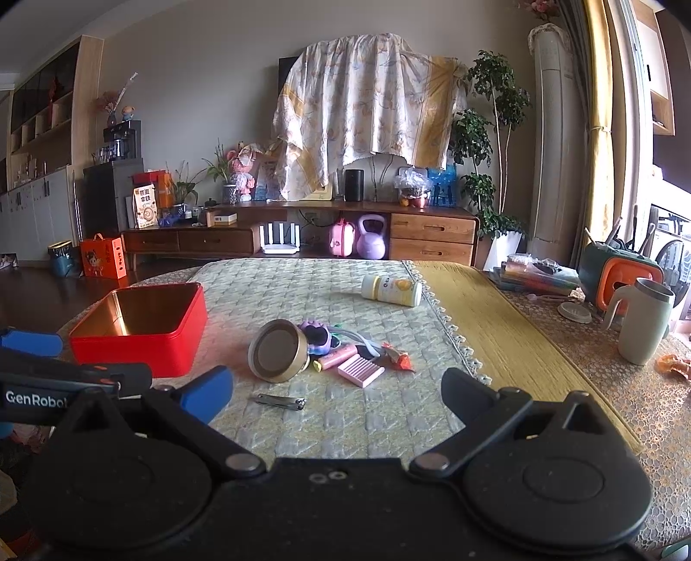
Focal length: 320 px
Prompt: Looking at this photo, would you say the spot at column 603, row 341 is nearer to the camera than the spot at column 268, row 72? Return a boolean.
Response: true

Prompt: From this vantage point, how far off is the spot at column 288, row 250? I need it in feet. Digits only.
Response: 6.7

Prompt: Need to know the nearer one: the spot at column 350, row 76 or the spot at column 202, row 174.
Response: spot at column 350, row 76

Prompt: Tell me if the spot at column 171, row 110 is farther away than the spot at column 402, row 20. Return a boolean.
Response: true

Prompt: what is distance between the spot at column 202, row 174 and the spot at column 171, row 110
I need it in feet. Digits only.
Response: 2.1

